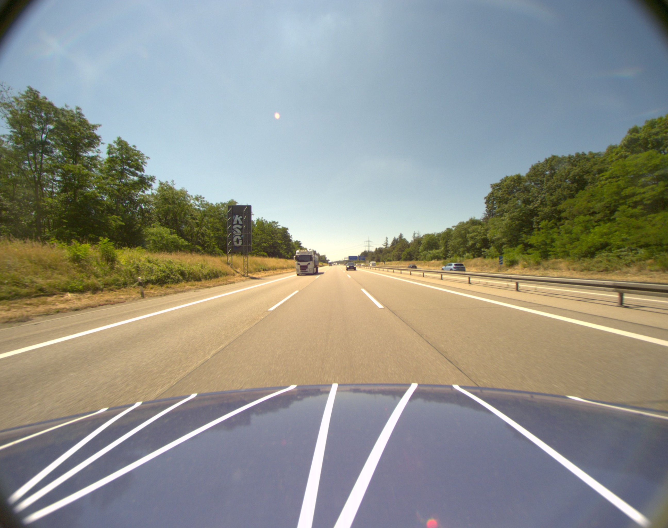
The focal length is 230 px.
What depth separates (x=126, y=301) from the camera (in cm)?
1122

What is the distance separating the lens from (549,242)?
3437 cm

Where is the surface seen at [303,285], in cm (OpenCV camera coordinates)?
(-245, 144, 1839)

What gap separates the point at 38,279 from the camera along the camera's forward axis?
10.0 meters

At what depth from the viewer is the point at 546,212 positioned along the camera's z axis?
43.2 m

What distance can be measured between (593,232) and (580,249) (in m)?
2.50

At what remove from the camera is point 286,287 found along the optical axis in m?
16.9

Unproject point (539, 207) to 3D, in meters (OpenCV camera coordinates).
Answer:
(39.89, -11.57, 45.86)

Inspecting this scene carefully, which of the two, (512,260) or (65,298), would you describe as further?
(512,260)

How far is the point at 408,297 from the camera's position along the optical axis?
10.7 meters

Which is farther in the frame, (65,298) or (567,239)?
(567,239)

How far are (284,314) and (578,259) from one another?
38.8 metres

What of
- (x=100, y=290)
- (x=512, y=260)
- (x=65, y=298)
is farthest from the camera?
(x=512, y=260)

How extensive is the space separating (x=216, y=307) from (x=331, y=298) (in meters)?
4.90

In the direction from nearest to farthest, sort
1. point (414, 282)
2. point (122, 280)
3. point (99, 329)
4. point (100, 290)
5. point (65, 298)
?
point (99, 329)
point (65, 298)
point (100, 290)
point (122, 280)
point (414, 282)

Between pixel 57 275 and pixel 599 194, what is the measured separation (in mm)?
58558

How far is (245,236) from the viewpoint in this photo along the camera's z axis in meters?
30.0

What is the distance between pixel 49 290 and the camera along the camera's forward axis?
9884 mm

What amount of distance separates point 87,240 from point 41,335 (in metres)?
23.8

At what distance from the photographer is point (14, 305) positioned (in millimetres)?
8606

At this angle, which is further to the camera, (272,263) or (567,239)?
(272,263)

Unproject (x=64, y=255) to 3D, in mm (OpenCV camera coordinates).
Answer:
(-13904, -573, 12034)

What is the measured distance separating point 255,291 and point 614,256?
3678 centimetres
